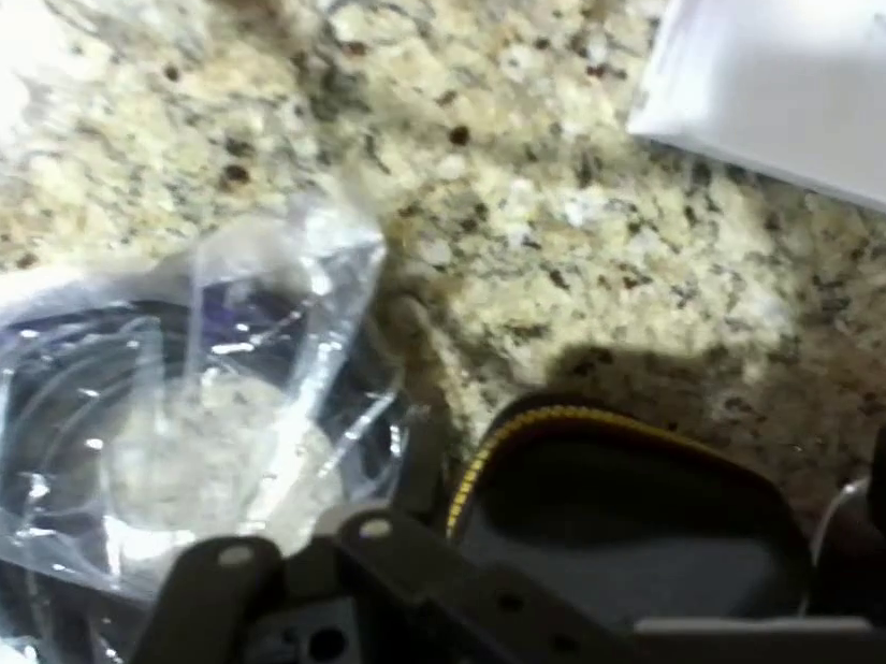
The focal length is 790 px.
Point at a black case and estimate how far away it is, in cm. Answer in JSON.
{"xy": [632, 527], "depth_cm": 19.3}
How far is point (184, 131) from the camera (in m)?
0.20
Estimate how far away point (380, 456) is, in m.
0.21
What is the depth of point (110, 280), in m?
0.19
